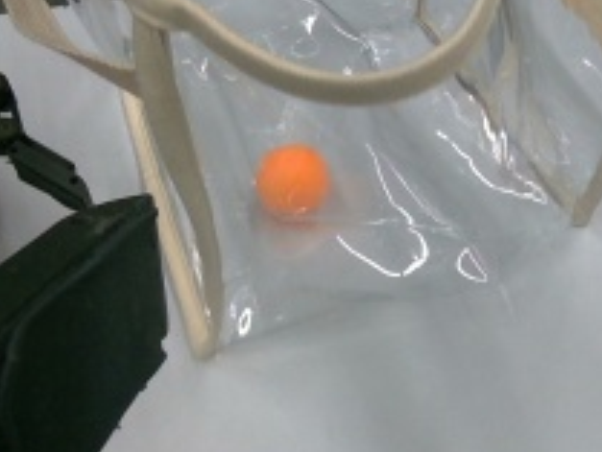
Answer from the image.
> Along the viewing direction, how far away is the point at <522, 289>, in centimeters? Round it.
34
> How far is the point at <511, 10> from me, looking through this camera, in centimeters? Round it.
46
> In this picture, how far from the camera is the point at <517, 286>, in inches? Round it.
14
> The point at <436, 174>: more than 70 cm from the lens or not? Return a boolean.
False
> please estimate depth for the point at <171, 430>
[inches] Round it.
12
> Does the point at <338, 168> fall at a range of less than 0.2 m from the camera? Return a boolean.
False
